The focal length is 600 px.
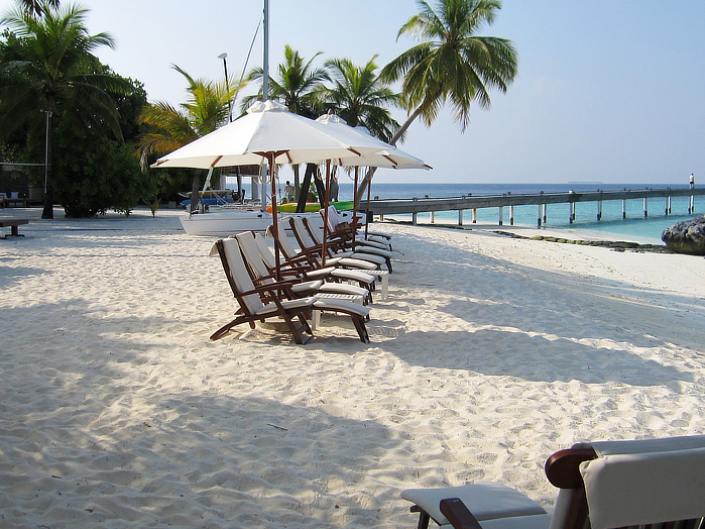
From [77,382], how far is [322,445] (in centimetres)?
207

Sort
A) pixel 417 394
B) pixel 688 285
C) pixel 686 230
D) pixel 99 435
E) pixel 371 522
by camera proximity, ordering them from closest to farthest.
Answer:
1. pixel 371 522
2. pixel 99 435
3. pixel 417 394
4. pixel 688 285
5. pixel 686 230

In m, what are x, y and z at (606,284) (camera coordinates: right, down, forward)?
(4.64, 0.36, 10.85)

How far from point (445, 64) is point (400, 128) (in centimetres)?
296

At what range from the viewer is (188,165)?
677 cm

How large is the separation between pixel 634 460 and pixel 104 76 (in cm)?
2483

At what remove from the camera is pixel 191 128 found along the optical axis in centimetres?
2098

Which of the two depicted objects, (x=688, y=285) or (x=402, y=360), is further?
(x=688, y=285)

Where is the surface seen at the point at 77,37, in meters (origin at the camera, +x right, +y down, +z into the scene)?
(-9.95, -8.19, 22.07)

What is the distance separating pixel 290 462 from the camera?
10.4ft

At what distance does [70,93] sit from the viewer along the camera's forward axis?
21984 mm

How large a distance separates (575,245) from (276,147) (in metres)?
17.7

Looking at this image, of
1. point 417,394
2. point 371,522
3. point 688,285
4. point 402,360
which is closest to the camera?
point 371,522

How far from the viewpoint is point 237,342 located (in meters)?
5.61

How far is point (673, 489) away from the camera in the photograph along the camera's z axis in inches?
59.7

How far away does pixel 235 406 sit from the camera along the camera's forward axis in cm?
395

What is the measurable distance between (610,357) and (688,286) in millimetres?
7647

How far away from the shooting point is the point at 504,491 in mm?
2230

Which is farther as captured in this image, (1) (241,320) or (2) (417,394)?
(1) (241,320)

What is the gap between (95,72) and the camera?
79.6 ft

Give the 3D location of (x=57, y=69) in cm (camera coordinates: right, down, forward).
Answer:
(-1057, -701, 2193)

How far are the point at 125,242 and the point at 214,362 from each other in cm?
1065
